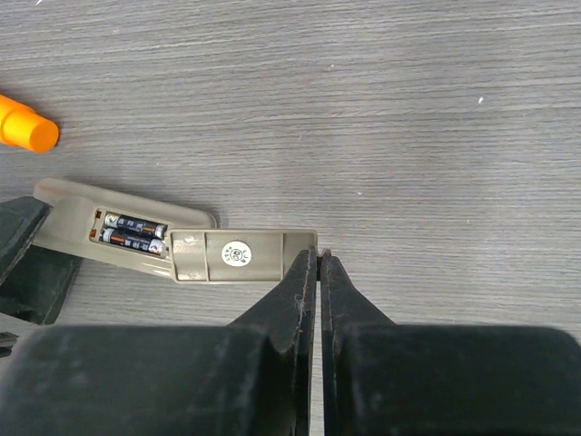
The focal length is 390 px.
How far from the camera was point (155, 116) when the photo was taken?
0.937 feet

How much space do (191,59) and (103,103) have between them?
0.075m

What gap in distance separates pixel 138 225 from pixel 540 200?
25.8 centimetres

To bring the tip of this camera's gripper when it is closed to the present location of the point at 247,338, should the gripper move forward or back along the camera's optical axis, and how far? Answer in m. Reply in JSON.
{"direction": "back", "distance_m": 0.112}

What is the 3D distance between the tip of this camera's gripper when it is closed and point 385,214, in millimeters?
114

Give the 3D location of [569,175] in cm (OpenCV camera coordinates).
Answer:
(16.4, -2.5, 21.5)

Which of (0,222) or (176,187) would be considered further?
(176,187)

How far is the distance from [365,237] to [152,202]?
150 millimetres

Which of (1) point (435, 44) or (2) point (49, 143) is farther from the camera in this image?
(2) point (49, 143)

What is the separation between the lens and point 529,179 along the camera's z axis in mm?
222

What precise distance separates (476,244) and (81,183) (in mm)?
273

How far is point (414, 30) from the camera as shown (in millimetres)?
230

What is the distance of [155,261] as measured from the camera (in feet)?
0.898

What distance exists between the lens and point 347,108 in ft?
0.811

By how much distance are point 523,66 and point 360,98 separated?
0.315ft

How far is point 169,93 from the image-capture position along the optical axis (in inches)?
11.03

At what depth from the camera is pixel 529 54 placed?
8.40 inches

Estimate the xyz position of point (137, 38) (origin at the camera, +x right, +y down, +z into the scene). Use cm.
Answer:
(-10.5, -12.4, 28.2)

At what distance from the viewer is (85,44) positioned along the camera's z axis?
29.4cm

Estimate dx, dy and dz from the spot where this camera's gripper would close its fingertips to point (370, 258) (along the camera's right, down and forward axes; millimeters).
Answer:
(42, 9, 106)

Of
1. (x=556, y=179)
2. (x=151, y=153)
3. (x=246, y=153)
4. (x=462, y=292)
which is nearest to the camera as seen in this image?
(x=556, y=179)

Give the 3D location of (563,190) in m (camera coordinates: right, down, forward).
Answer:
(0.161, -0.016, 0.217)

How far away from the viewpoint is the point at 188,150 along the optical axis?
0.282 metres

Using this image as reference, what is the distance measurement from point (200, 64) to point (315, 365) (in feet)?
0.746

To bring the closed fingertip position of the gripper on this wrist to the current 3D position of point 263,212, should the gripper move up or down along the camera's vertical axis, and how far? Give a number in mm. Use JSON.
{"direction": "up", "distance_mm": 21}

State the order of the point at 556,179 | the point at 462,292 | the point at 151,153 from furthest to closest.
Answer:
1. the point at 151,153
2. the point at 462,292
3. the point at 556,179

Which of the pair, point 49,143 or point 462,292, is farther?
point 49,143
